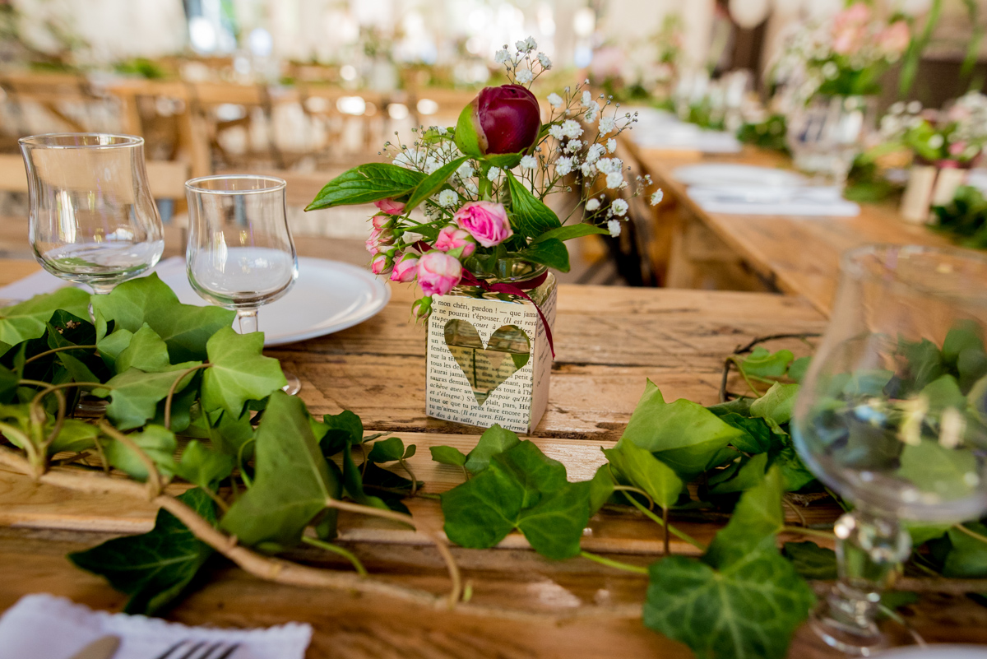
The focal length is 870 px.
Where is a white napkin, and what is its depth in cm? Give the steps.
Pixel: (775, 201)
Opposite edges: (690, 196), (859, 207)
Size in pixels = sqrt((859 - 690)^2 + (207 - 196)^2) = 169 px
True size ≈ 25.2 cm
Depth = focal length * true size / size in pixels = 870 * 25.2 / 169 = 129.7 cm
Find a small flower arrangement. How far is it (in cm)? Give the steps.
Pixel: (493, 183)
Opposite edges: (368, 239), (635, 120)
Size in pixels = sqrt((635 - 368)^2 + (239 - 120)^2) = 292 px
True size ≈ 16.8 cm
Depth = focal length * true size / size in pixels = 870 * 16.8 / 292 = 50.1 cm
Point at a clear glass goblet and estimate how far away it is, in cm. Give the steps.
Pixel: (241, 244)
Opposite edges: (225, 176), (286, 391)
Size in pixels = sqrt((286 - 225)^2 + (391 - 176)^2) = 223 px
True size ≈ 14.1 cm
Depth = focal length * true size / size in pixels = 870 * 14.1 / 223 = 55.0 cm
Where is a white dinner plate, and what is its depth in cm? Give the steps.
Pixel: (306, 300)
Opposite edges: (162, 280), (386, 300)
Size in pixels = sqrt((386 - 162)^2 + (300 - 280)^2) = 225 px
True size ≈ 19.2 cm
Depth = focal length * true size / size in pixels = 870 * 19.2 / 225 = 74.2 cm
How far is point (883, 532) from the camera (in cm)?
39.4
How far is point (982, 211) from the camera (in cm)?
111.2
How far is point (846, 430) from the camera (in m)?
0.396
